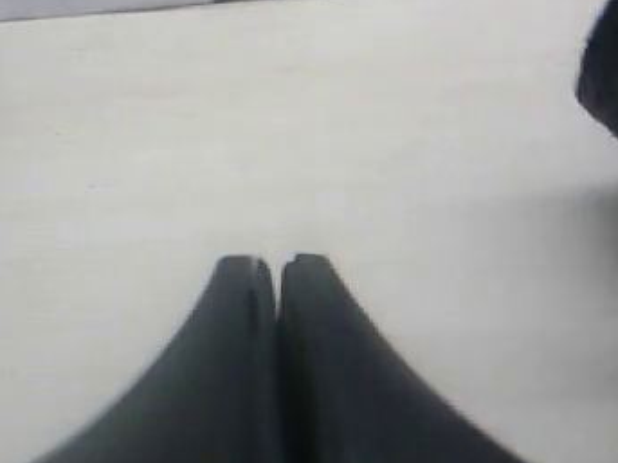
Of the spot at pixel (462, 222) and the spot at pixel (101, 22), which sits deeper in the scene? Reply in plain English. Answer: The farther one is the spot at pixel (101, 22).
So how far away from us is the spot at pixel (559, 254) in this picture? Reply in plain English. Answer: It's 42.1 cm away.
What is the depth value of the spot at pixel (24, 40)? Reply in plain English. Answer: Roughly 65.1 cm from the viewpoint.
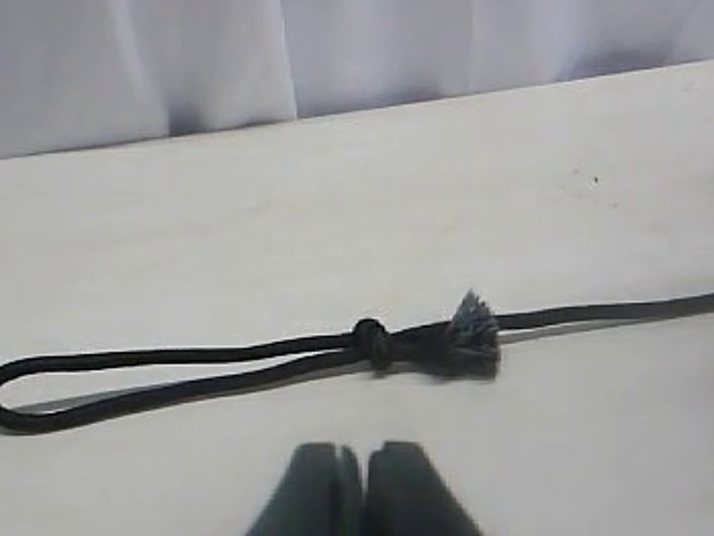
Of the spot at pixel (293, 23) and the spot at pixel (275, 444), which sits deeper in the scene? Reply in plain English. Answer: The farther one is the spot at pixel (293, 23).
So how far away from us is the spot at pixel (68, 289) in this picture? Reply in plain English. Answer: It's 52.9 cm away.
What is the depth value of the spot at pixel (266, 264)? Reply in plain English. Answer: Roughly 53.4 cm from the viewpoint.
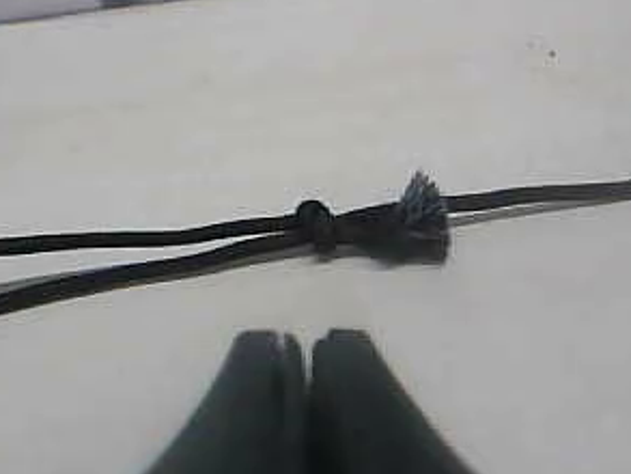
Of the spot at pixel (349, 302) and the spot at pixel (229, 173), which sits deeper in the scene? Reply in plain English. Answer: The farther one is the spot at pixel (229, 173).
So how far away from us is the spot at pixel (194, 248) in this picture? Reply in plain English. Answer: It's 46.1 cm away.
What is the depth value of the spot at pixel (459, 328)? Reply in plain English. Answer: Roughly 40.4 cm from the viewpoint.
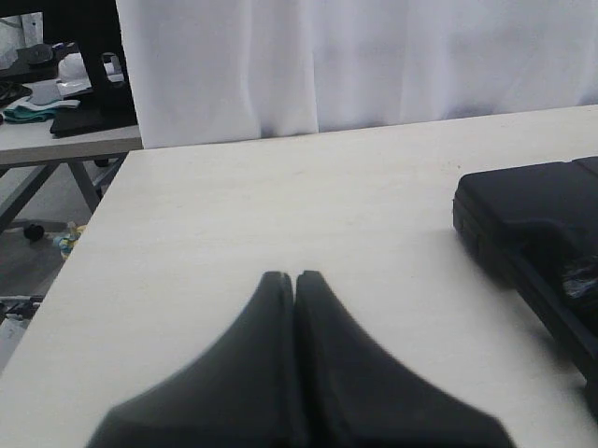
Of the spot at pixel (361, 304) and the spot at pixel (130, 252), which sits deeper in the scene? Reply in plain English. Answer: The farther one is the spot at pixel (130, 252).
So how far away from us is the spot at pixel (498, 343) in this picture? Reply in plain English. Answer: It's 33.8 cm away.
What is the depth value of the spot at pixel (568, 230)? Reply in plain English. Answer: Roughly 34.9 cm from the viewpoint.
